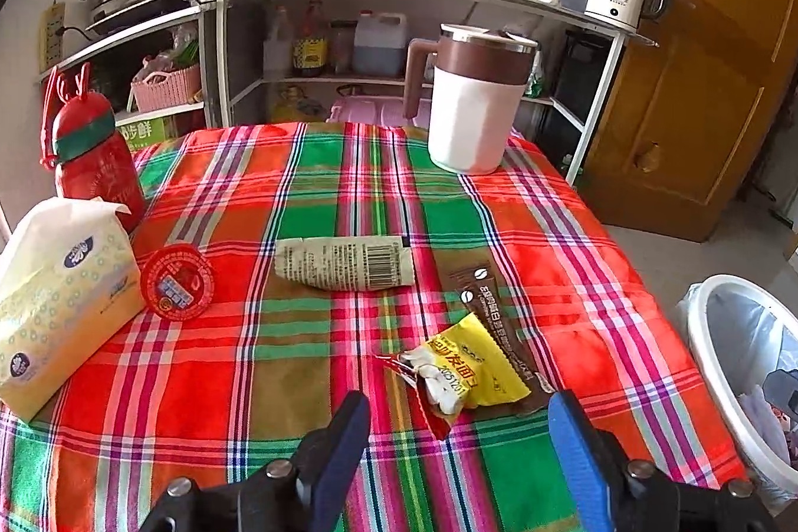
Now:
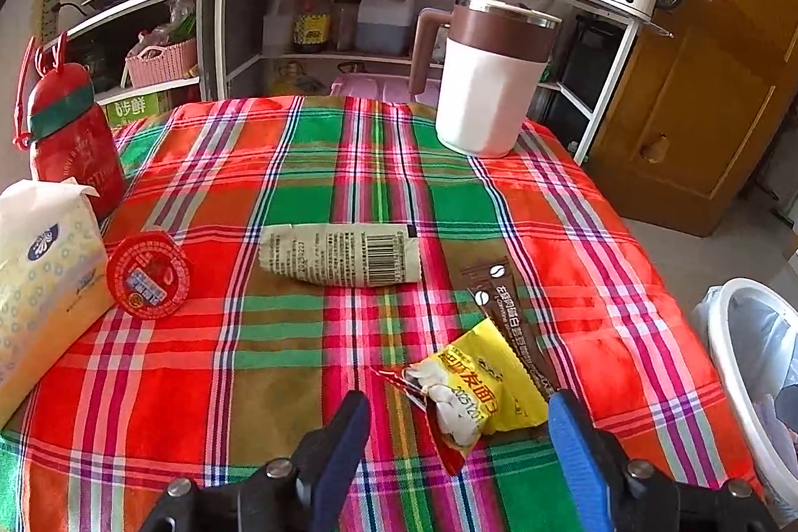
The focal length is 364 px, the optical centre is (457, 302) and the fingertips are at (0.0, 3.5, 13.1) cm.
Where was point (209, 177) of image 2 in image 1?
[224, 198]
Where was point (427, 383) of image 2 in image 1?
[417, 364]
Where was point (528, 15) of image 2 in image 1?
[506, 43]
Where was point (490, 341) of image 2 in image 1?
[473, 331]
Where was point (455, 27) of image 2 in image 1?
[441, 56]
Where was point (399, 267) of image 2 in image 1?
[395, 272]
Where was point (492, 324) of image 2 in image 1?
[476, 318]
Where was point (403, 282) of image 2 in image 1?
[399, 285]
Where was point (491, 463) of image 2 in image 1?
[476, 435]
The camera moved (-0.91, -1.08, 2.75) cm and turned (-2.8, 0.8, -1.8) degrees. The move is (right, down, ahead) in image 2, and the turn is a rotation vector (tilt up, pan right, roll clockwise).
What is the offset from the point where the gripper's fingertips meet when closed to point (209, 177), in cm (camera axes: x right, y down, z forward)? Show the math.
In image 1: (224, 198)
Lens distortion: too large to triangulate
Depth: about 21.2 cm
Right of the camera: about -18.5 cm
Down from the camera: about -9.3 cm
From the fingertips = (right, down, depth) - fingertips = (-18.5, -9.3, 21.2) - (0.0, 3.5, 13.1) = (-18.5, -12.8, 8.1) cm
Would the fingertips close on that exact spot? no
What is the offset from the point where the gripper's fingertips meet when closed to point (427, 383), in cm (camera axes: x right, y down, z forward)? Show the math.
In image 1: (417, 364)
Lens distortion: small
With the camera's turn undone = (417, 364) rotated by (2.8, -0.8, 1.8) degrees = (411, 345)
Shift in y = 345 - 383 = -38 px
Pixels from centre = 345 - 302 = 43 px
Depth = (focal length * move down - pixels from centre * move ahead) / shift = (364 * (-1.08) - 43 * 2.75) / (-38) = (-393.12 - 118.25) / (-38) = -511.37 / (-38) = 13.5 cm
Right of the camera = (x - centre x) * depth / focal length = (427 - 457) * 13.5 / 364 = -1.1 cm
Down from the camera = (y - centre y) * depth / focal length = (383 - 302) * 13.5 / 364 = 3.0 cm
From the fingertips = (right, down, depth) - fingertips = (-1.1, 3.0, 13.5) - (0.0, 3.5, 13.1) = (-1.1, -0.5, 0.4) cm
Would the fingertips close on that exact spot? yes
